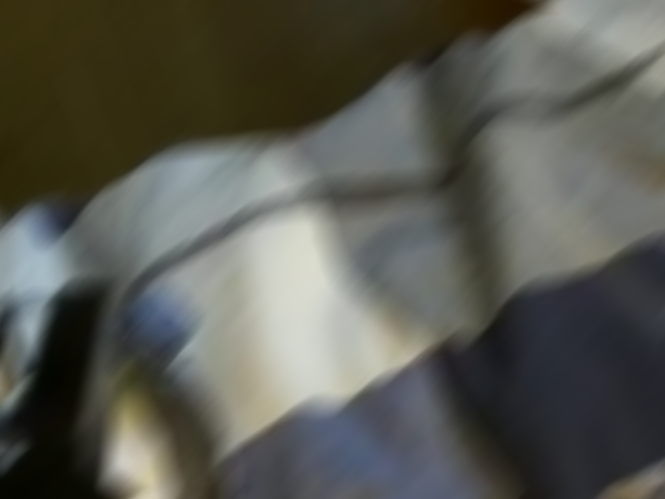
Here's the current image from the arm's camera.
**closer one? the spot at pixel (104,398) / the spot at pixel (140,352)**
The spot at pixel (104,398)

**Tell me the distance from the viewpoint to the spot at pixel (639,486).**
34.4 cm

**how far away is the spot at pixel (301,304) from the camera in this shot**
37.1 cm

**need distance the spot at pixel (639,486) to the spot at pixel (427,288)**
8.4 cm

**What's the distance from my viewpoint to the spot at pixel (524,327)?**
36.2 cm

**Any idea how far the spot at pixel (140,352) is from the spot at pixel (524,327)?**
11.3 cm

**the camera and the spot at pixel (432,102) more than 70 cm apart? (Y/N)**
N

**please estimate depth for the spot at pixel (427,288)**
38.0 cm

